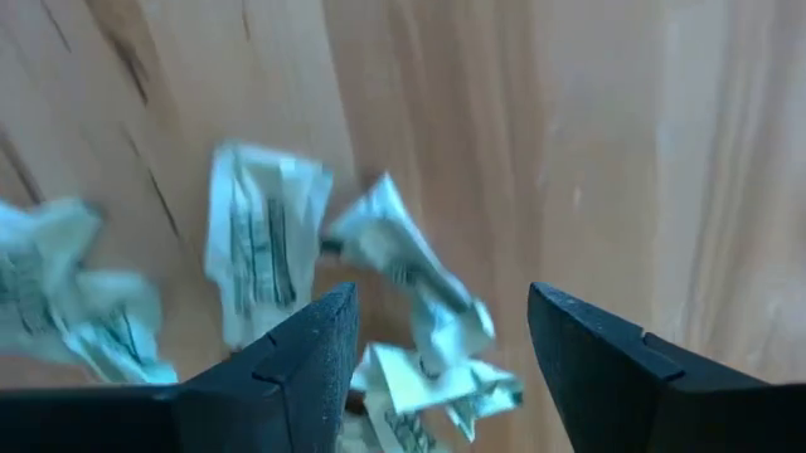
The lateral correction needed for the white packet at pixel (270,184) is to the left.
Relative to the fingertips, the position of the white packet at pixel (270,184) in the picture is higher.
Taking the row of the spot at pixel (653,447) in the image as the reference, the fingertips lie above it.
